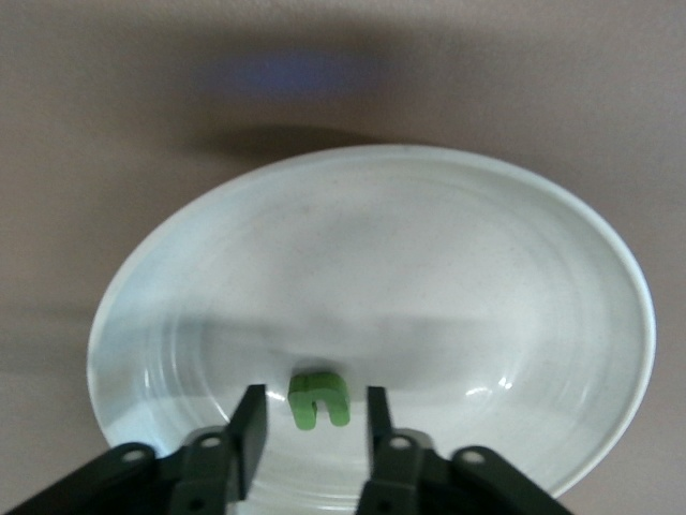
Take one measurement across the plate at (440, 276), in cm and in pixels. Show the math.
True size ≈ 18.8 cm
Opposite edges: (89, 351), (651, 305)
Size in the image = √((651 − 89)² + (351 − 305)²) = 564 px
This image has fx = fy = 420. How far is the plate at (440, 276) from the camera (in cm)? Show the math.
Depth = focal length × true size / size in the image = 420 × 18.8 / 564 = 14.0 cm
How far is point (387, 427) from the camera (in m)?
0.127
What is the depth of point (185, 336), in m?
0.159
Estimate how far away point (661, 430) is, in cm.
20.3
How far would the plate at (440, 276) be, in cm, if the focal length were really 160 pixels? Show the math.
Depth = focal length × true size / size in the image = 160 × 18.8 / 564 = 5.3 cm
